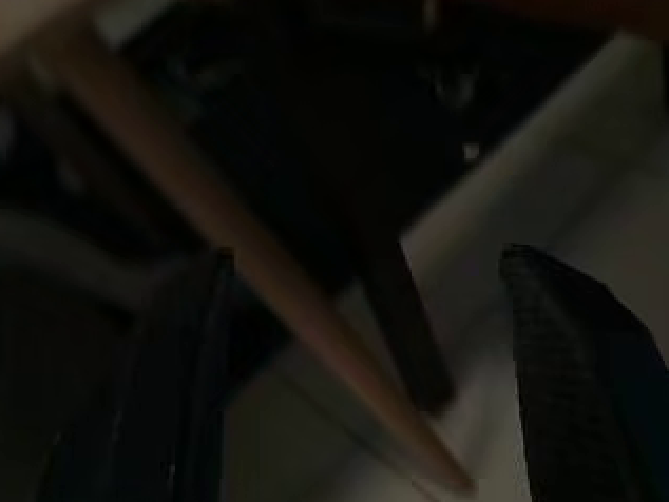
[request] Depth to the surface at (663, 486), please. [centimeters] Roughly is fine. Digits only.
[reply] 7
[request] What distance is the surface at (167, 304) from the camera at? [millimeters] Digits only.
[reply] 90
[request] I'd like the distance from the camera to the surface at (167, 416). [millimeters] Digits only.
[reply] 76
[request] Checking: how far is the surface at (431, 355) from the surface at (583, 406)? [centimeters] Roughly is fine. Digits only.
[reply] 88
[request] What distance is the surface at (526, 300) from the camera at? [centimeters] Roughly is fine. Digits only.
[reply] 10
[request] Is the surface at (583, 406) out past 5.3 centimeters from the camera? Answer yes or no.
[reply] Yes.
